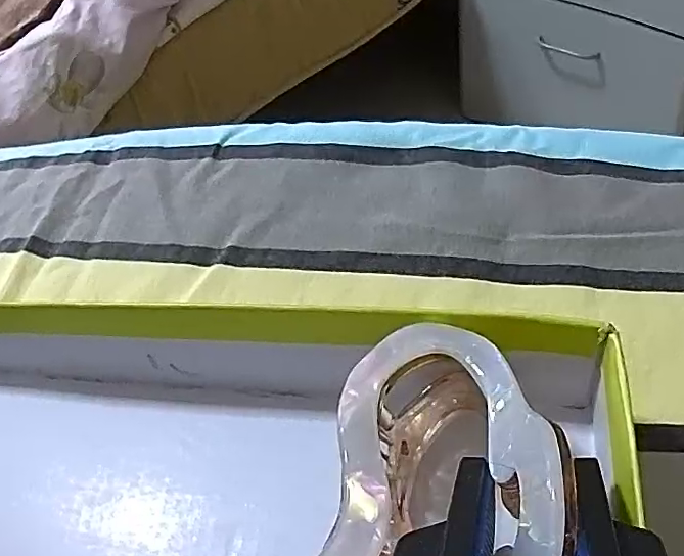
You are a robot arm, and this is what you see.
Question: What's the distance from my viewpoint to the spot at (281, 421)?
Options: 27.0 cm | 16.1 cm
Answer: 16.1 cm

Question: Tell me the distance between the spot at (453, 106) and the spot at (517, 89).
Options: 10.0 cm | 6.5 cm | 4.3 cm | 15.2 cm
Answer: 15.2 cm

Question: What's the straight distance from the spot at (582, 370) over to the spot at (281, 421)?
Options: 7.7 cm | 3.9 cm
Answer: 7.7 cm

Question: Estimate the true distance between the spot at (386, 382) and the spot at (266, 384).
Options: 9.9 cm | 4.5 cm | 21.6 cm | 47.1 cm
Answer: 4.5 cm

